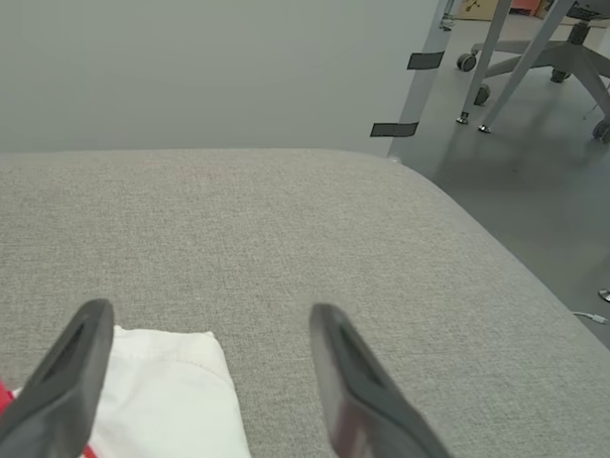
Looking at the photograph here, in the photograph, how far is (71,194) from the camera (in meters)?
0.326

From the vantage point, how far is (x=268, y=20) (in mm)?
597

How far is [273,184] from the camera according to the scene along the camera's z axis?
0.401m

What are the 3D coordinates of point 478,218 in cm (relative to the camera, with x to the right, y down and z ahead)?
(38.6, -2.0, 124.9)

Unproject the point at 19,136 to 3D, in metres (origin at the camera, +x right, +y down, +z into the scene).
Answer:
(-0.352, -0.119, 0.568)

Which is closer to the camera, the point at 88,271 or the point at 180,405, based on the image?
the point at 180,405

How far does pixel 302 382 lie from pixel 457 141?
148.5cm

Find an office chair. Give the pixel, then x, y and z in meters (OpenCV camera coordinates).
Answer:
[597,1], at (0.772, -0.609, 1.556)

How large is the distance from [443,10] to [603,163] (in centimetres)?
115.2

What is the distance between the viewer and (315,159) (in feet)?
1.536

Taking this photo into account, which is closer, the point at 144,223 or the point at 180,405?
the point at 180,405

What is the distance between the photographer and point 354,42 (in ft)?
2.126

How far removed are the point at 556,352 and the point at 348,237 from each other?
13.7cm

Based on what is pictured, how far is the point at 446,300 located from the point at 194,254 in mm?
156

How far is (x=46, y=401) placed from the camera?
70 mm

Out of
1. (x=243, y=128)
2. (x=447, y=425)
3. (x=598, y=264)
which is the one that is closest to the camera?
(x=447, y=425)

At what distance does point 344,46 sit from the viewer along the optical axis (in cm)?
64.7

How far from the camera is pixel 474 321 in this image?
12.37 inches
